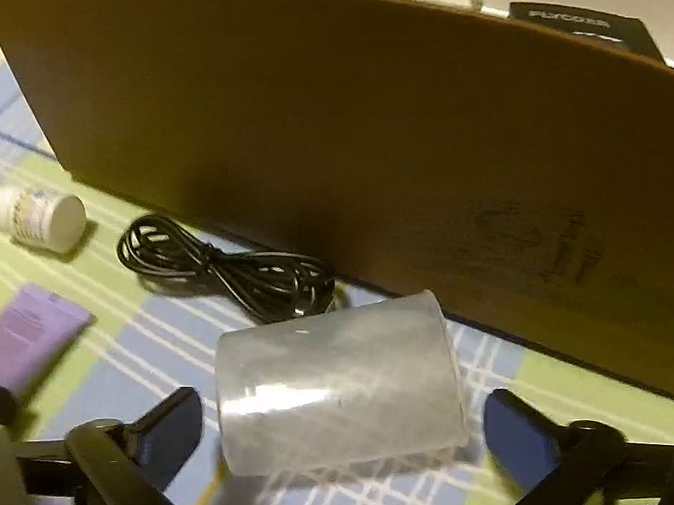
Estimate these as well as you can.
Camera-frame coordinates of the purple packet (x right, y down, z forward), in centimeters?
Answer: [-12.3, 2.4, 18.8]
How is the translucent plastic cup positioned relative to the camera? Give its x, y, z in centimeters, where the axes are x right, y down, z forward.
Answer: [0.6, 3.1, 14.6]
